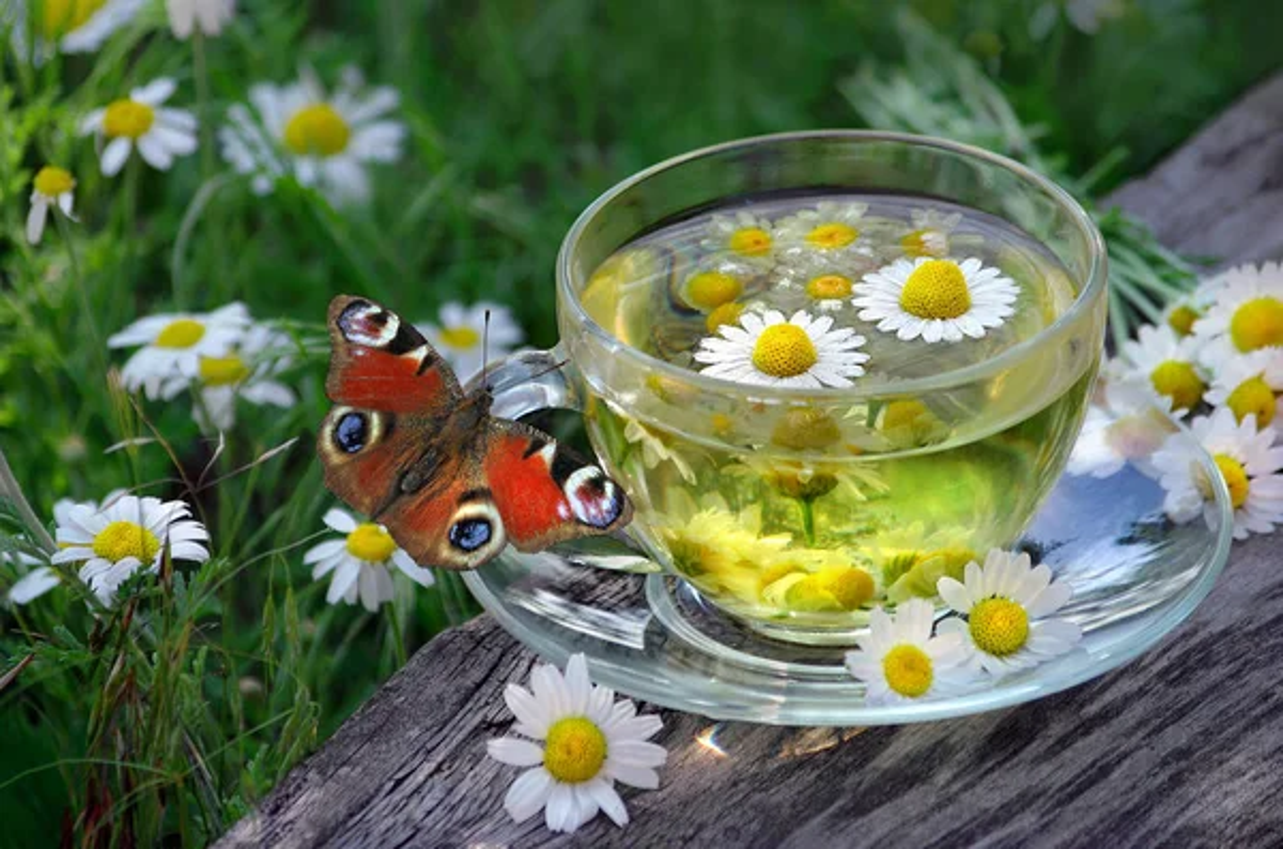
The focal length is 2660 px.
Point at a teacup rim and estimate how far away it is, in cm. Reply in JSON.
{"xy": [860, 386], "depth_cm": 42.2}
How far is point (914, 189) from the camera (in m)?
0.481
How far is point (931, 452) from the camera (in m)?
0.425
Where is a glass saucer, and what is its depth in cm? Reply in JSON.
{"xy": [811, 681], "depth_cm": 44.2}
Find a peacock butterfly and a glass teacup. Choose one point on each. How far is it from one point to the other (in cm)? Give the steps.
Peacock butterfly: pixel (445, 452), depth ≈ 43.8 cm
Glass teacup: pixel (817, 452), depth ≈ 42.2 cm
Offset across the image ≈ 6.0 cm
Depth offset = 43.8 - 42.2 = 1.6 cm
Straight-line distance = sqrt(offset across the image^2 + depth offset^2) = sqrt(6.0^2 + 1.6^2) = 6.2 cm
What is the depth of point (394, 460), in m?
0.441
